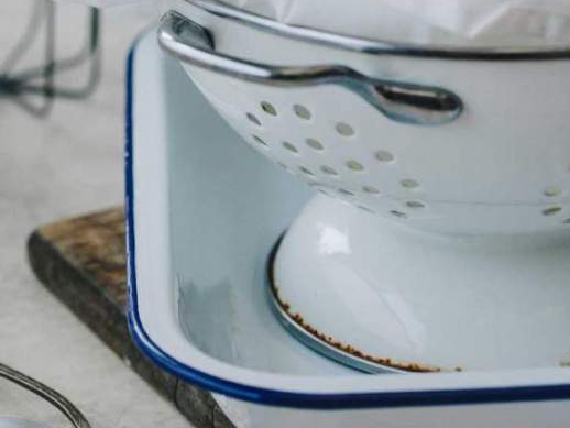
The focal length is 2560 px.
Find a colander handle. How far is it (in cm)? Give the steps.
Location: (285, 75)
Edges: (157, 37), (459, 113)
Size in pixels = sqrt((459 - 157)^2 + (113 - 37)^2) = 311 px
Real size ≈ 10.5 cm
Depth = focal length * real size / size in pixels = 2560 * 10.5 / 311 = 86.4 cm
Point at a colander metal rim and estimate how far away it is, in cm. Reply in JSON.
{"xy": [438, 48], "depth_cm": 85.7}
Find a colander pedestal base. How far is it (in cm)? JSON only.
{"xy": [496, 292], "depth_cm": 95.9}
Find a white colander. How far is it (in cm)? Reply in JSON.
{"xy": [482, 189], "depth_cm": 90.1}
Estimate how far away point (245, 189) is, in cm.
109.3
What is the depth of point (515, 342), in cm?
94.6
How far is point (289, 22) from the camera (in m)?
0.870
